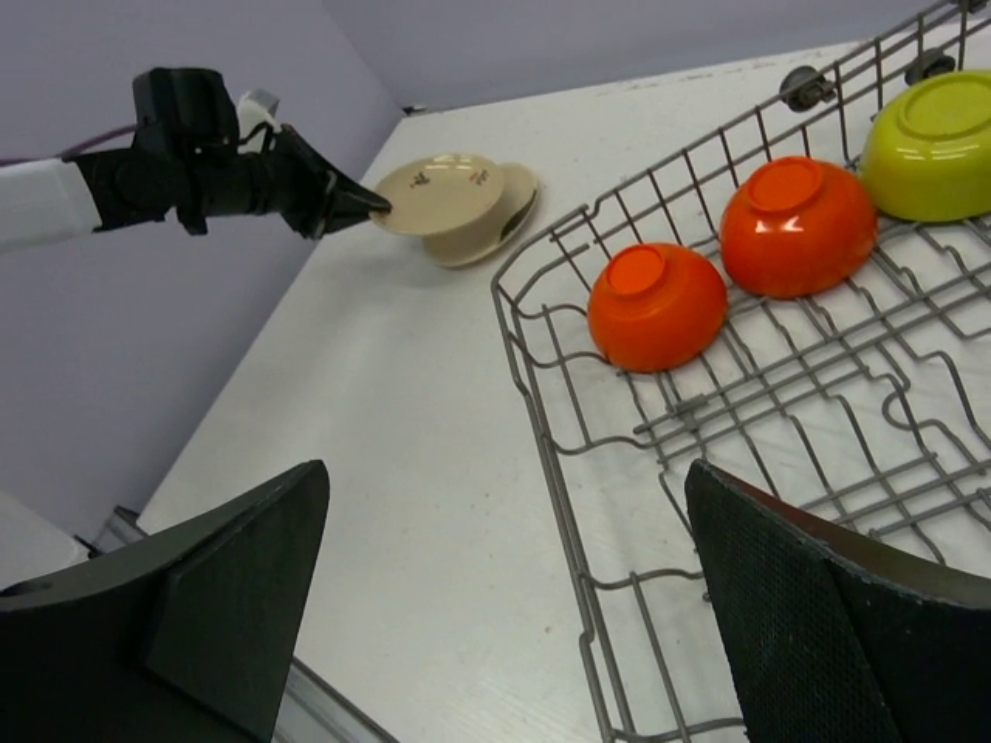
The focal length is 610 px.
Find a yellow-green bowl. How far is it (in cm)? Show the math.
Location: (926, 154)
Edges: (925, 81), (925, 220)
Apparent size = 220 - 81 = 139 px
Physical size ≈ 9.6 cm
Distance = focal length · physical size / apparent size = 610 · 9.6 / 139 = 42.1 cm
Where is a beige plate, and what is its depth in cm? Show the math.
Location: (438, 194)
Edges: (393, 205), (503, 180)
Apparent size = √((503 - 393)² + (205 - 180)²) = 113 px
Physical size ≈ 12.3 cm
Distance = focal length · physical size / apparent size = 610 · 12.3 / 113 = 66.4 cm
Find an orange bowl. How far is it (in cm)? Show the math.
Location: (658, 302)
Edges: (589, 308), (726, 308)
Apparent size = 726 - 589 = 137 px
Physical size ≈ 10.2 cm
Distance = focal length · physical size / apparent size = 610 · 10.2 / 137 = 45.4 cm
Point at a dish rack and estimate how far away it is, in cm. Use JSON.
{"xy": [841, 398], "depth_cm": 36.5}
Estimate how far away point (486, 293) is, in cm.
63.0
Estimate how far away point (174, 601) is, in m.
0.081
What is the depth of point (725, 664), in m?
0.351
